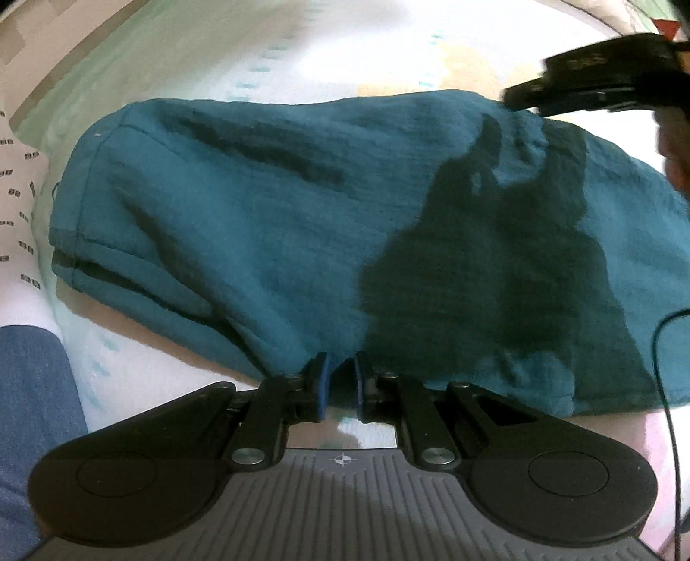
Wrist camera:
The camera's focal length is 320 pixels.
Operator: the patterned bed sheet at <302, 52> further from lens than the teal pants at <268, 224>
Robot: Yes
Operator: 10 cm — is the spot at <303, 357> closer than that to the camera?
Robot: No
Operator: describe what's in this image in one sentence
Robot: A black gripper faces a folded teal cloth item lying on a light patterned sheet, while another black gripper tip reaches in from the upper right.
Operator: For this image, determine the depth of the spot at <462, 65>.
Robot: 22.9 cm
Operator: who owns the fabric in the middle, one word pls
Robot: Unknown
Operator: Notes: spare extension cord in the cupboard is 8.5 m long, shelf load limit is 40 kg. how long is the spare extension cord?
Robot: 8.5 m
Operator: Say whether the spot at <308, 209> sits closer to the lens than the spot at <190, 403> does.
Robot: No
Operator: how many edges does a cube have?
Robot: 12 edges
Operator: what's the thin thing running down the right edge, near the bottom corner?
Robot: a black cable
